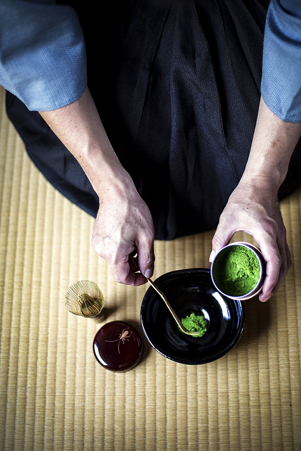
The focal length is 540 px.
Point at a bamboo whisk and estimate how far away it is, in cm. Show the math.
Pixel: (84, 299)
Edge pixels: (67, 291), (102, 307)
Apparent size = sqrt((102 - 67)^2 + (307 - 291)^2) = 38 px
Actual size ≈ 5.2 cm
Depth = focal length * actual size / apparent size = 540 * 5.2 / 38 = 73.9 cm
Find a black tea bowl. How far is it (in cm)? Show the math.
Pixel: (184, 304)
Edge pixels: (144, 296), (239, 339)
Apparent size = sqrt((239 - 144)^2 + (339 - 296)^2) = 104 px
Actual size ≈ 13.3 cm
Depth = focal length * actual size / apparent size = 540 * 13.3 / 104 = 69.1 cm
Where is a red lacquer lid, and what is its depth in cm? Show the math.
Pixel: (118, 346)
Edge pixels: (107, 323), (128, 370)
Apparent size = sqrt((128 - 107)^2 + (370 - 323)^2) = 51 px
Actual size ≈ 6.7 cm
Depth = focal length * actual size / apparent size = 540 * 6.7 / 51 = 70.9 cm
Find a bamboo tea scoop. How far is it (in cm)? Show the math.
Pixel: (166, 302)
Edge pixels: (129, 255), (193, 335)
Apparent size = sqrt((193 - 129)^2 + (335 - 255)^2) = 102 px
Actual size ≈ 12.6 cm
Depth = focal length * actual size / apparent size = 540 * 12.6 / 102 = 66.7 cm
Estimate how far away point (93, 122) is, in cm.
62.2
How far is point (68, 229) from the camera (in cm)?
79.4
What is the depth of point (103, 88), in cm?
66.7
